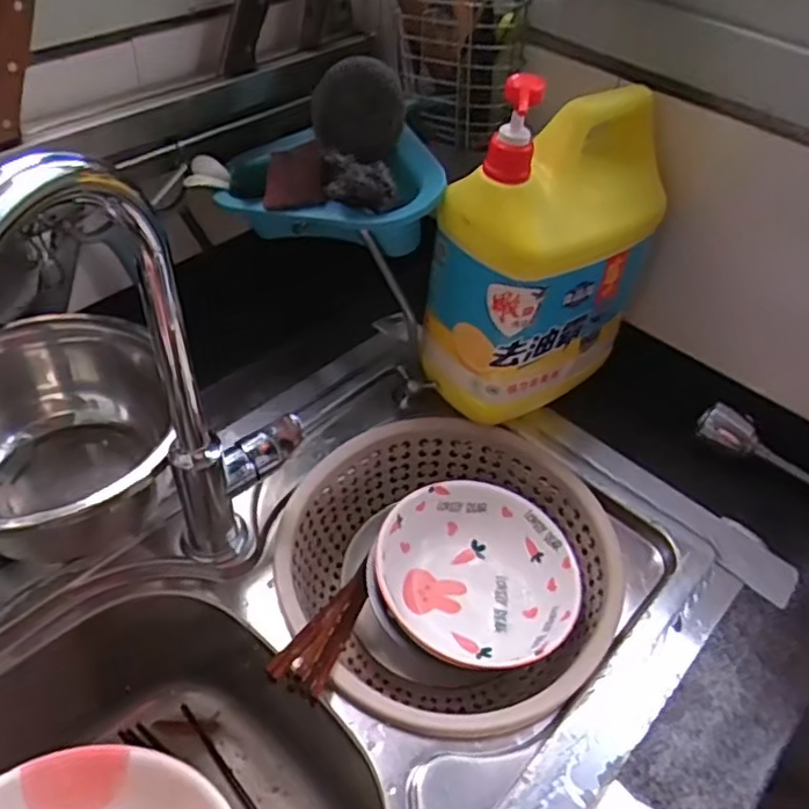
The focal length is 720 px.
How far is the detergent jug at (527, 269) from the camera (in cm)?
64.9
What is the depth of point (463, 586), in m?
0.593
